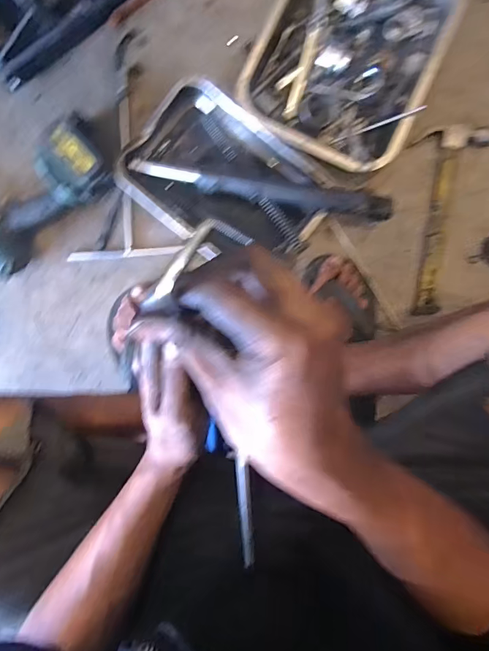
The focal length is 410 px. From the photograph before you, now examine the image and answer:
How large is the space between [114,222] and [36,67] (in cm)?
28.5

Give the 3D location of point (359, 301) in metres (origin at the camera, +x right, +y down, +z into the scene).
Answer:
(0.180, -0.043, 0.653)

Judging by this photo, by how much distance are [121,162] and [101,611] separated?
55.8 cm

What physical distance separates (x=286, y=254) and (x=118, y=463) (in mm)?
376

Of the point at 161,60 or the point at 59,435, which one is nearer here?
the point at 59,435

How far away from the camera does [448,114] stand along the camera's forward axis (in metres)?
0.640

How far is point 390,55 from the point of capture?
2.136 ft

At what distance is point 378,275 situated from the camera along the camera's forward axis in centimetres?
71.8

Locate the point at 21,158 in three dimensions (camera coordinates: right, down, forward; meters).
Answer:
(-0.369, -0.280, 0.648)

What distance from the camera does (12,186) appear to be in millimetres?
646

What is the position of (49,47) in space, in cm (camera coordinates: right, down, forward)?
(-32.0, -45.9, 62.1)

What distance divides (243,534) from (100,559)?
0.386 feet

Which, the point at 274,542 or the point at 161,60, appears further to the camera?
the point at 161,60

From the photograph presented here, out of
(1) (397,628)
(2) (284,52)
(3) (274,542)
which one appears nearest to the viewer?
(1) (397,628)

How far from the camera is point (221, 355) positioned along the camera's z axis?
20.6 centimetres

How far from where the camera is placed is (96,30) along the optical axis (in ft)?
2.092

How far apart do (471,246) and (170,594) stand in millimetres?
653

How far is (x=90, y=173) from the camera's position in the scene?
599mm

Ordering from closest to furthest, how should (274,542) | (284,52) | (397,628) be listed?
1. (397,628)
2. (274,542)
3. (284,52)

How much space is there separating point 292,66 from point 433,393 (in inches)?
21.95

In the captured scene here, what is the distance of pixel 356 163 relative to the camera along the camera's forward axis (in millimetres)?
608

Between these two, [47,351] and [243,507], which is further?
[47,351]

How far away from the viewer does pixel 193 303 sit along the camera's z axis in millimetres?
183
